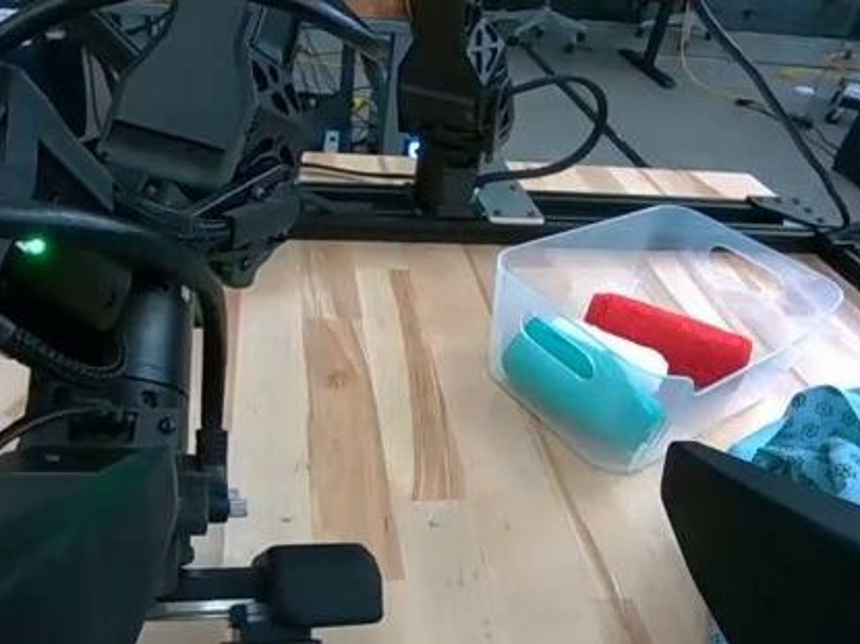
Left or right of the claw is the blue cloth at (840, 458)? Right
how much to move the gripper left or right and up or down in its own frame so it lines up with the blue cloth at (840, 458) Right by 7 inches, down by 3 inches
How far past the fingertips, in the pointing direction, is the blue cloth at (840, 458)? 6 inches
